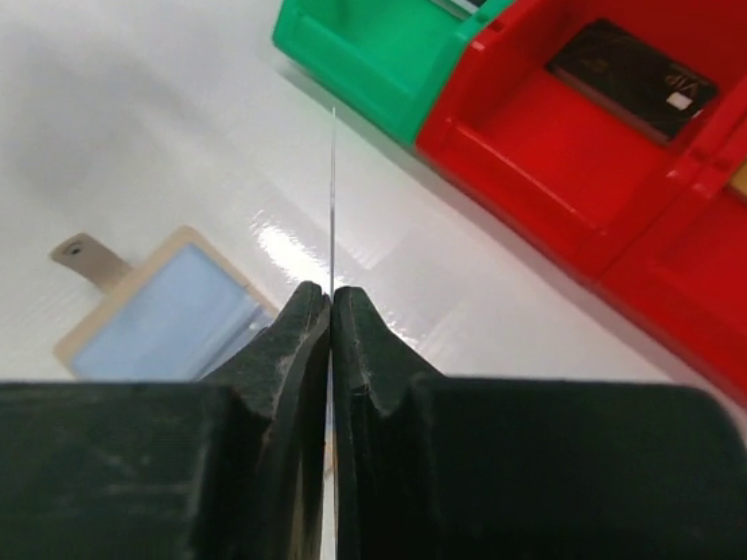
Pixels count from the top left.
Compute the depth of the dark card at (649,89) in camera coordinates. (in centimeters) 31.8 centimeters
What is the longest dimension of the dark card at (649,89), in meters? 0.086 meters
